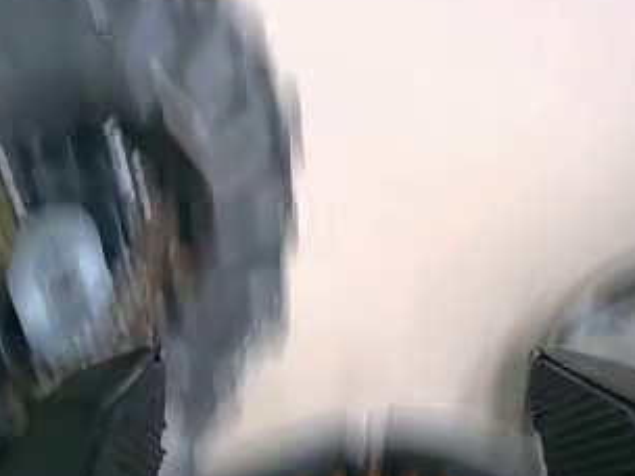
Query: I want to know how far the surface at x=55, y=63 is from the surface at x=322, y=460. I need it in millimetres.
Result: 89 millimetres
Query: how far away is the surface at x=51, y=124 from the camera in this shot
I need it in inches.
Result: 3.9 inches
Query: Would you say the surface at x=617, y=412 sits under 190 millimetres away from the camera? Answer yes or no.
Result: yes
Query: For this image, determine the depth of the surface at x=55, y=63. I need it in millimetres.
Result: 95 millimetres
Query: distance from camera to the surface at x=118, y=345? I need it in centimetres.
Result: 12.2 centimetres
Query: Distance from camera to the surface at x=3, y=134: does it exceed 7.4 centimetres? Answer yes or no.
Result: yes
